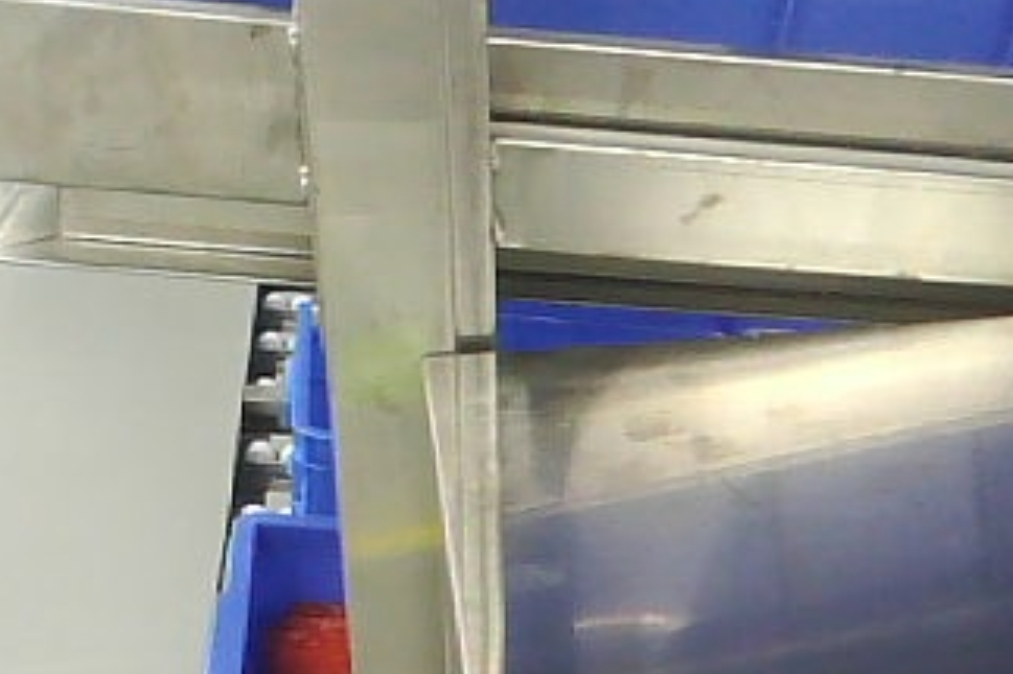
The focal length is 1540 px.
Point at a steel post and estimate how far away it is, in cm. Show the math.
Pixel: (387, 296)
Opposite edges: (328, 335), (494, 329)
Size in the image = √((494 − 328)² + (335 − 329)²) = 166 px
Physical size ≈ 6.1 cm
Depth = focal length × physical size ÷ size in the image = 1540 × 6.1 ÷ 166 = 56.6 cm
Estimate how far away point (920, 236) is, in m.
0.576
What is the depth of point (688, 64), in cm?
57.2
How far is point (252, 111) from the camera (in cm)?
57.7
